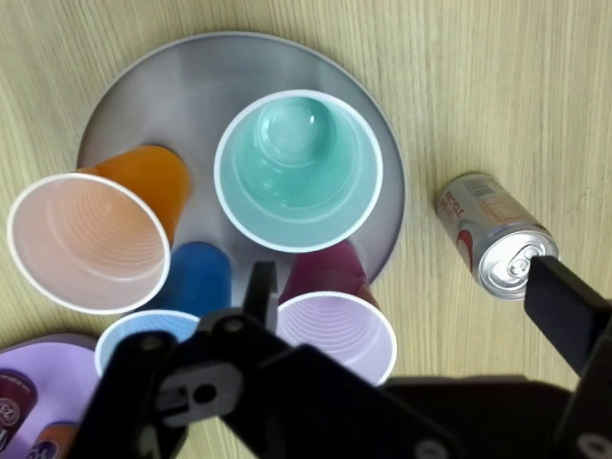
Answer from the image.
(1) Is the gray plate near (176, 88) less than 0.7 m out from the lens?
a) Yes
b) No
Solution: a
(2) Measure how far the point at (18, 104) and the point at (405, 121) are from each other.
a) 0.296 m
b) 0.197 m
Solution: a
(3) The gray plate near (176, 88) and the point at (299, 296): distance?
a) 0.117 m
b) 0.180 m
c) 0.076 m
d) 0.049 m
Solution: b
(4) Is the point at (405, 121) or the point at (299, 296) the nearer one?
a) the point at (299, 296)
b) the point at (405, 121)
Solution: a
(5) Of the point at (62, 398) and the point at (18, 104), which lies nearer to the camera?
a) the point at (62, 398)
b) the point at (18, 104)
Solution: b
